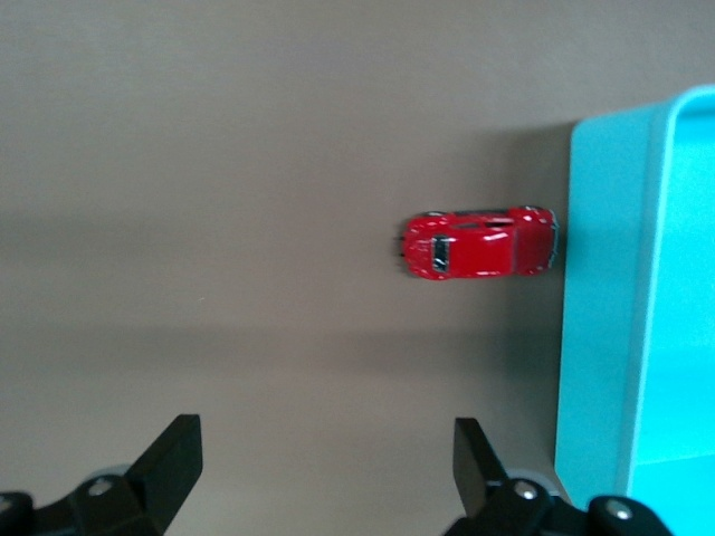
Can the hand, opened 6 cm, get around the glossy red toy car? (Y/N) Y
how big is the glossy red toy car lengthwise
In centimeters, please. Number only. 10.8
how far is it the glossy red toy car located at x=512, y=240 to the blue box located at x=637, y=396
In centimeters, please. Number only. 11.7
